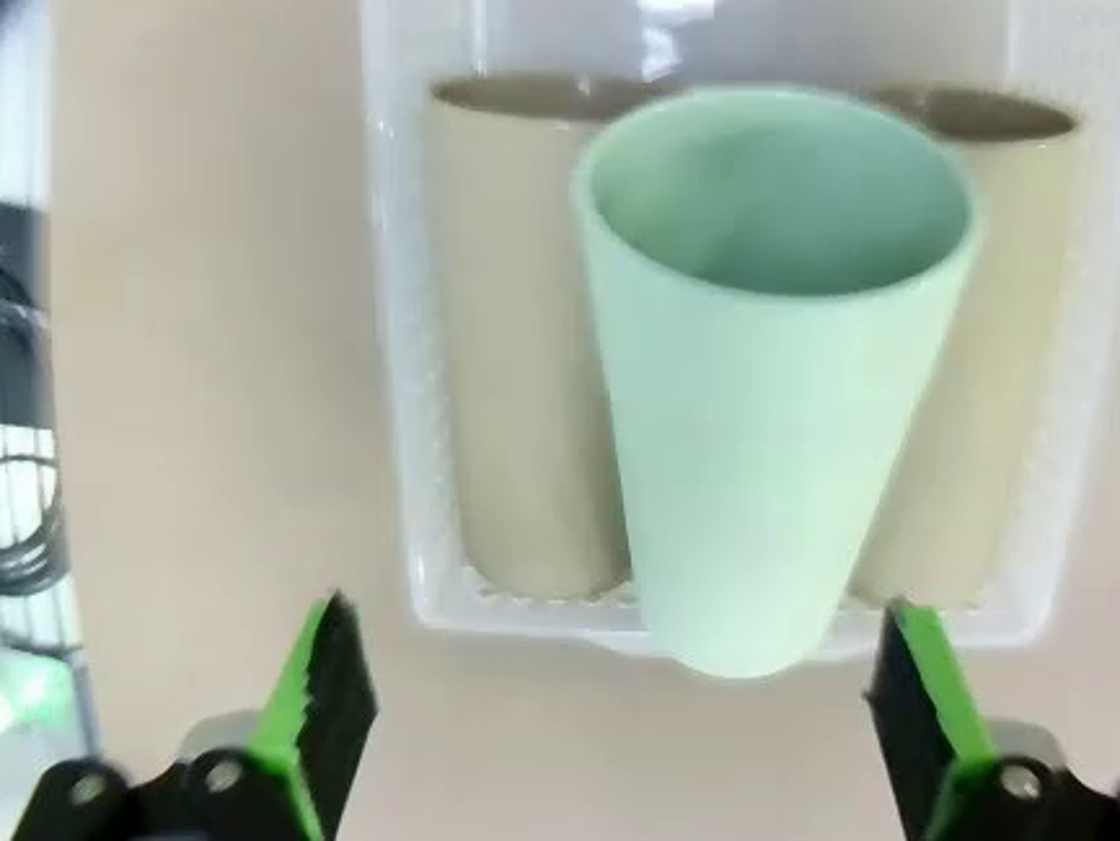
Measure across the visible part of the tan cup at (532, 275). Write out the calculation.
True size ≈ 16.8 cm
Edge pixels: (509, 592), (548, 76)
Size in pixels = √((548 - 509)² + (592 - 76)²) = 517 px
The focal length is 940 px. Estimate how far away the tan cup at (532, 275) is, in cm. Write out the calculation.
Depth = focal length × true size / size in pixels = 940 × 16.8 / 517 = 30.5 cm
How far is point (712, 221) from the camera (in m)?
0.24
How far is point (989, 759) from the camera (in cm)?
9.5
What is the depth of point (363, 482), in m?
0.37
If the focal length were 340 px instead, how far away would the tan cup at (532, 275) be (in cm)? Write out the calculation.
Depth = focal length × true size / size in pixels = 340 × 16.8 / 517 = 11.0 cm
